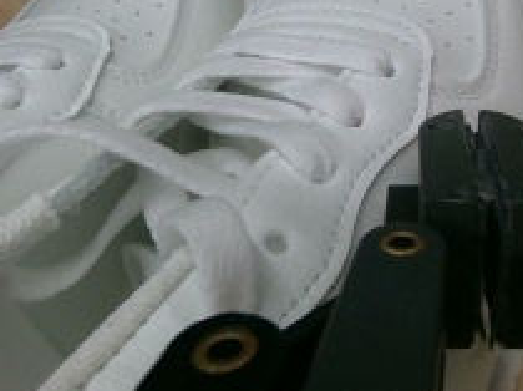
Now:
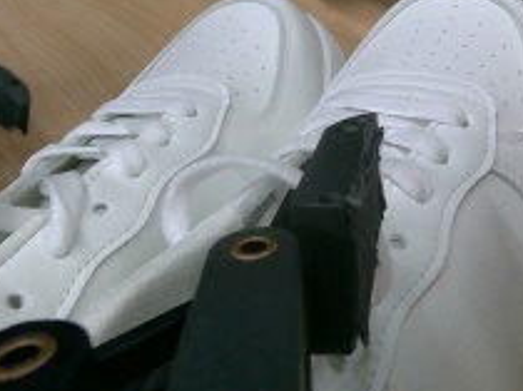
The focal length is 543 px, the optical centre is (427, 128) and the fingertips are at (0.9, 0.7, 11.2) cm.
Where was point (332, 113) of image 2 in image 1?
[216, 60]
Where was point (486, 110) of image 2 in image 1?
[420, 54]
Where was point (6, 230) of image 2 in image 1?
out of view
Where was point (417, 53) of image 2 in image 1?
out of view
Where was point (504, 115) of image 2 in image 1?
[443, 60]
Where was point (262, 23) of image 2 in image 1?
out of view
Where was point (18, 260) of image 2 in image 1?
out of view
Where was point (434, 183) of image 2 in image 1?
[338, 154]
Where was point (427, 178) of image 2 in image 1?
[328, 147]
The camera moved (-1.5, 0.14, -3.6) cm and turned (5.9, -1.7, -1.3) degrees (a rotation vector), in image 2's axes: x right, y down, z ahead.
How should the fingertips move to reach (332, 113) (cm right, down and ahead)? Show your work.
Match in image 1: (216, 60)
Lens distortion: small
With the camera's turn undone = (216, 60) rotated by (-5.9, 1.7, 1.3) degrees = (237, 112)
Disparity in x = 237 - 332 = -95 px
Pixels from centre = 237 - 427 = -190 px
Depth = (focal length · move right - pixels from centre · move ahead) / disparity = (543 · (-1.5) - (-190) · (-3.6)) / (-95) = (-814.5 - 684) / (-95) = -1498.5 / (-95) = 15.8 cm
Right of the camera = (x - centre x) · depth / focal length = (332 - 427) · 15.8 / 543 = -2.8 cm
Down from the camera = (y - centre y) · depth / focal length = (113 - 128) · 15.8 / 543 = -0.4 cm
From the fingertips = (right, down, depth) - fingertips = (-2.8, -0.4, 15.8) - (0.9, 0.7, 11.2) = (-3.7, -1.1, 4.6) cm
Between the fingers? no
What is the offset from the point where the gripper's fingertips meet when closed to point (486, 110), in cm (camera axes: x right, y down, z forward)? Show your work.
Match in image 1: (420, 54)
Lens distortion: small
With the camera's turn undone = (420, 54) rotated by (-5.9, 1.7, 1.3) degrees = (437, 110)
Disparity in x = 437 - 486 = -49 px
Pixels from centre = 437 - 427 = 10 px
Depth = (focal length · move right - pixels from centre · move ahead) / disparity = (543 · (-1.5) - 10 · (-3.6)) / (-49) = (-814.5 - (-36)) / (-49) = -778.5 / (-49) = 15.9 cm
Right of the camera = (x - centre x) · depth / focal length = (486 - 427) · 15.9 / 543 = 1.7 cm
Down from the camera = (y - centre y) · depth / focal length = (110 - 128) · 15.9 / 543 = -0.5 cm
From the fingertips = (right, down, depth) - fingertips = (1.7, -0.5, 15.9) - (0.9, 0.7, 11.2) = (0.8, -1.2, 4.7) cm
Between the fingers? no
